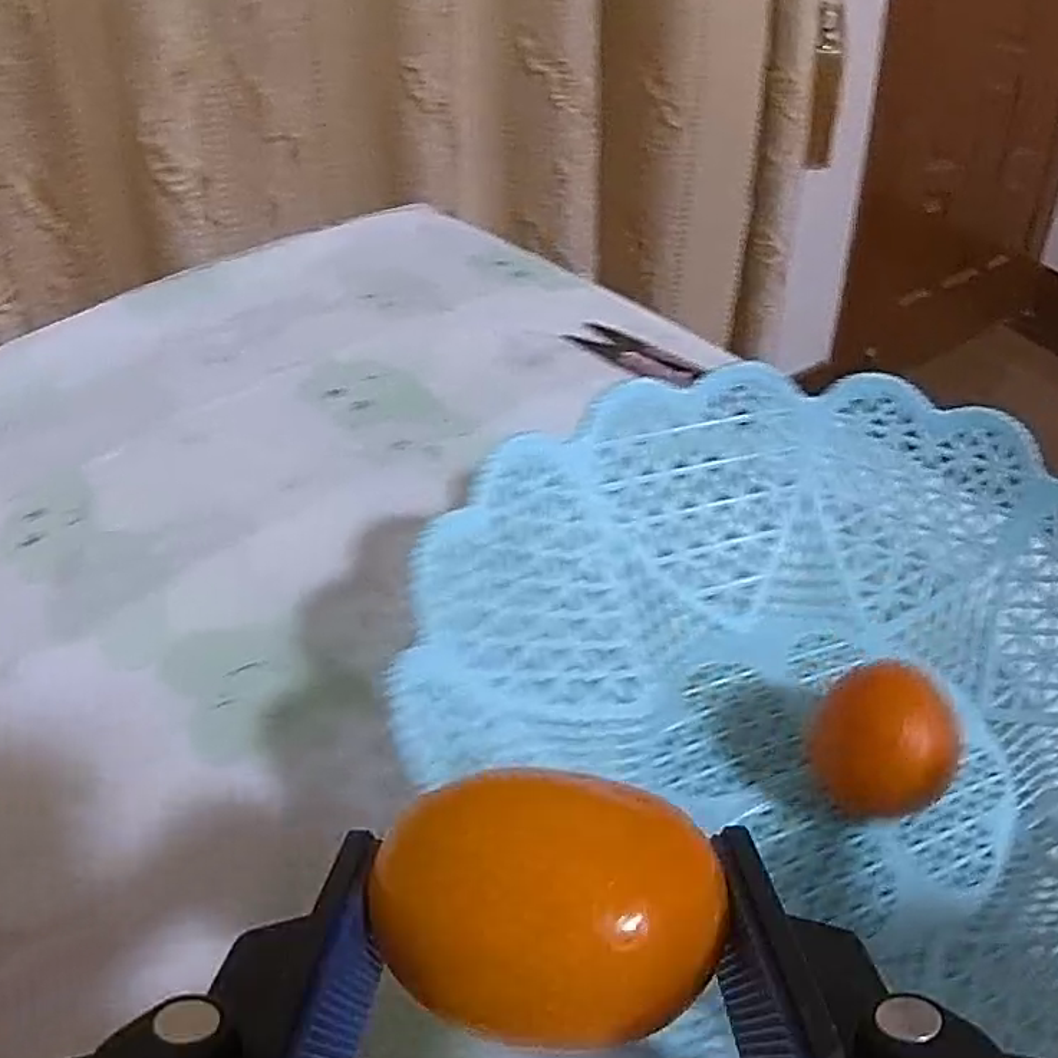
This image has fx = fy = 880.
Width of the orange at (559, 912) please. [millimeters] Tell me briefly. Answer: The orange at (559, 912) measures 42 mm across.
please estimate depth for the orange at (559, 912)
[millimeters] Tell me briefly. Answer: Relative to the camera, the orange at (559, 912) sits at a depth of 93 mm.
